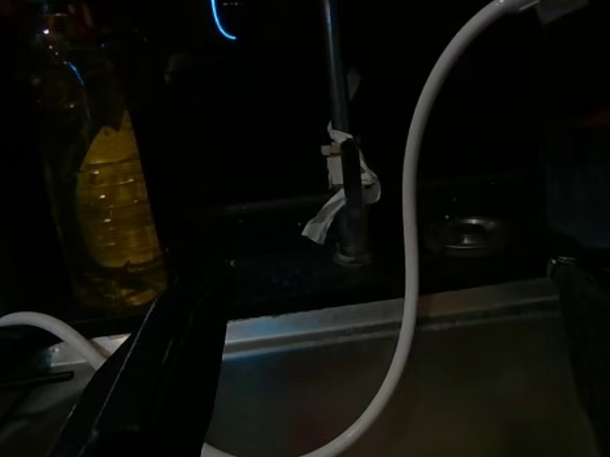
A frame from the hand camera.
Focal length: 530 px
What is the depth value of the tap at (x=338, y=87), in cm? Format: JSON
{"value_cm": 40.6}
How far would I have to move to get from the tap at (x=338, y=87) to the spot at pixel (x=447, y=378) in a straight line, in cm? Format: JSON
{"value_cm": 24.2}
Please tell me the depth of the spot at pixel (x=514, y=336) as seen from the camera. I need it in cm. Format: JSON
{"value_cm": 40.0}
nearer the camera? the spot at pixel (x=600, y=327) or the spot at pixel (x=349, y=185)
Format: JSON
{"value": "spot at pixel (x=600, y=327)"}
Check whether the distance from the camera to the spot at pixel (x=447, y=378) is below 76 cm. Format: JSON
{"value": true}
